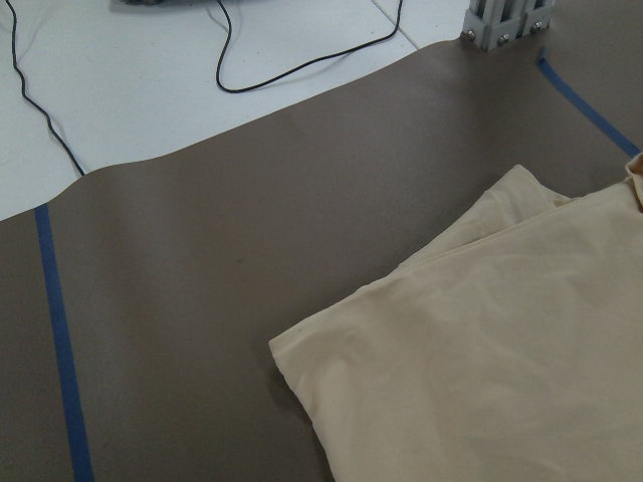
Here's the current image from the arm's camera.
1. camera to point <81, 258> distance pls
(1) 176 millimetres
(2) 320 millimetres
2
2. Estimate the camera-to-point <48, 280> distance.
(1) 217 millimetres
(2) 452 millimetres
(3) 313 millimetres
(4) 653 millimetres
3
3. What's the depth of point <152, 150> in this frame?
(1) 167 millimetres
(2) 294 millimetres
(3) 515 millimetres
3
